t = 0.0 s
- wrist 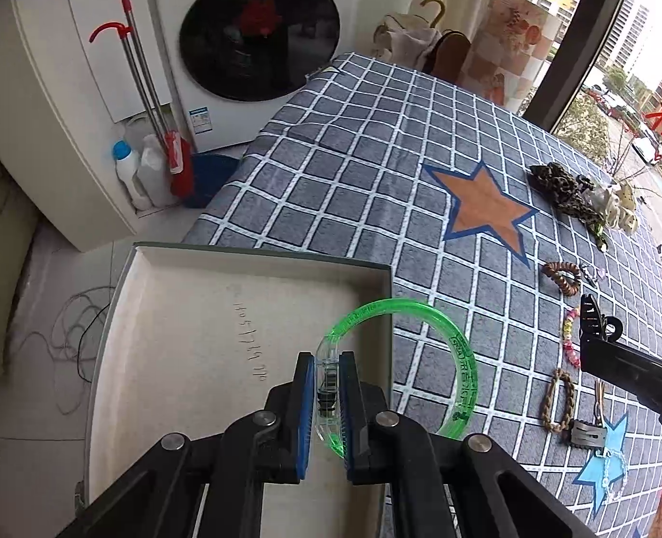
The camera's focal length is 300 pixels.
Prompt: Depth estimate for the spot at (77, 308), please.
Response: 29.2 inches

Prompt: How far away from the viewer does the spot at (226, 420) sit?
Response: 7.1 inches

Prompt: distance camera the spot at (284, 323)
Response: 8.6 inches

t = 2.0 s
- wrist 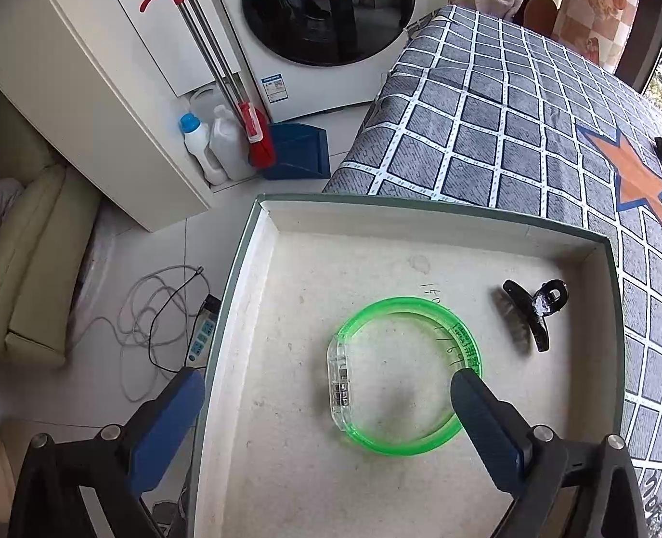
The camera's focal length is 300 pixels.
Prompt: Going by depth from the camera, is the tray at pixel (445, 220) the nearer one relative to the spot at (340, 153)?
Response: yep

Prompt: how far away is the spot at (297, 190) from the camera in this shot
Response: 36.0 inches

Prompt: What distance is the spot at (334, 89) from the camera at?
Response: 35.8 inches

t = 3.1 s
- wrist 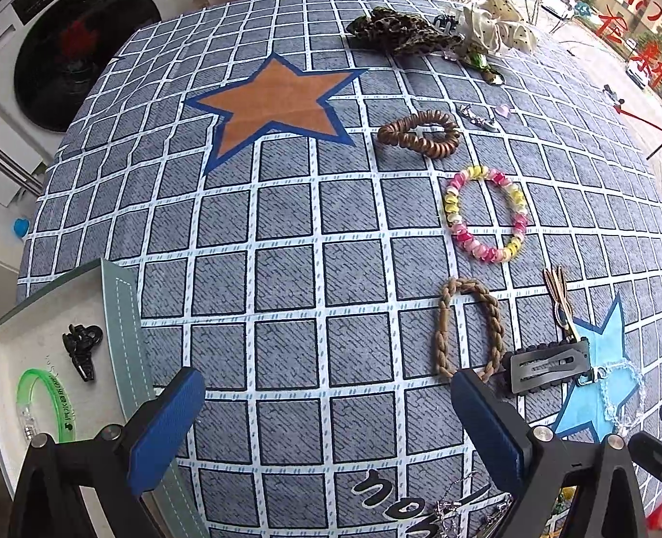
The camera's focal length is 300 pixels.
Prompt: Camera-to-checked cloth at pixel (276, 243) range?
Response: 6.8 inches

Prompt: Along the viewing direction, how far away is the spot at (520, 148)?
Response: 7.9 inches

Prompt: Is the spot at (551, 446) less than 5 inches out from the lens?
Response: yep

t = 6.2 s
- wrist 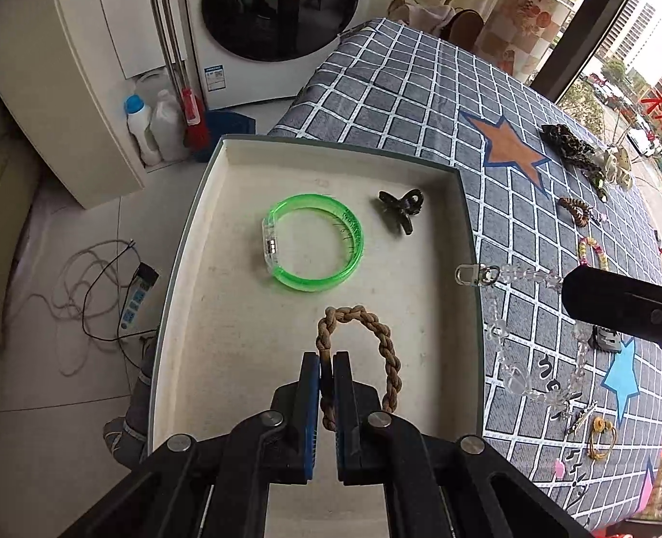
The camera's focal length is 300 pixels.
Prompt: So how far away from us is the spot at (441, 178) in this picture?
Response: 9.8 inches

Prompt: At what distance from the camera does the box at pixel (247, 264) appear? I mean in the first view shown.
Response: 8.8 inches

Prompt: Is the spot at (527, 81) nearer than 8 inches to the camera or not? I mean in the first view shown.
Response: nope

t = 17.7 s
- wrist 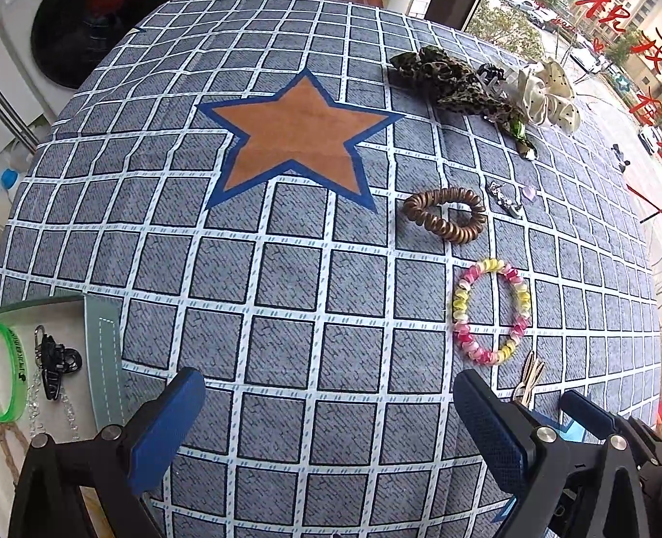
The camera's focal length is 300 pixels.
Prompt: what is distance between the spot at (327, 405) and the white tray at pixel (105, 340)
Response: 5.1 inches

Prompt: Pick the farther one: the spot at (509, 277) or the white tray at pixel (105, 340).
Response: the spot at (509, 277)

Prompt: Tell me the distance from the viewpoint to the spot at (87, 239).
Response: 6.2 inches

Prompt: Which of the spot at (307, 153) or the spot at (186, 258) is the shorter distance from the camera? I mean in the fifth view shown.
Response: the spot at (186, 258)

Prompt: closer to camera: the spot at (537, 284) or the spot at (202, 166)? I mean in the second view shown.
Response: the spot at (537, 284)

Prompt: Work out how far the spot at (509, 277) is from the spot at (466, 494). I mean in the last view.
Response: 6.0 inches

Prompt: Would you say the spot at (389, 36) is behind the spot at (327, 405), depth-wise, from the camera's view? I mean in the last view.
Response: yep

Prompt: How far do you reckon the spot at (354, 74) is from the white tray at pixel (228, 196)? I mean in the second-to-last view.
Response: 9.4 inches

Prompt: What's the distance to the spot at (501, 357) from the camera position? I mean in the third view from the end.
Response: 5.7 inches

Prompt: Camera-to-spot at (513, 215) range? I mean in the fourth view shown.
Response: 10.9 inches

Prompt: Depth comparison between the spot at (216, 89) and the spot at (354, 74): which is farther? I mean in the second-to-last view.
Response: the spot at (216, 89)

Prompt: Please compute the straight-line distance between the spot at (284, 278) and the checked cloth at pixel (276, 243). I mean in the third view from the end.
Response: 0.9 inches

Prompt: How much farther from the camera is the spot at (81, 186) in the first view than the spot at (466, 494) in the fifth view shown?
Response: 19.3 inches

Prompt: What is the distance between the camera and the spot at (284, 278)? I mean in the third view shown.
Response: 6.6 inches

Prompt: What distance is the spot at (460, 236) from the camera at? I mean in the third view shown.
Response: 6.6 inches

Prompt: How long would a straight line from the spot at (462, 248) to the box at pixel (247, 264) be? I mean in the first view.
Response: 7.9 inches

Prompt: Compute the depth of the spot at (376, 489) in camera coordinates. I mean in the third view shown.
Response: 5.0 inches

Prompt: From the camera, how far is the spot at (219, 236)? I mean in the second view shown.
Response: 35.0 inches

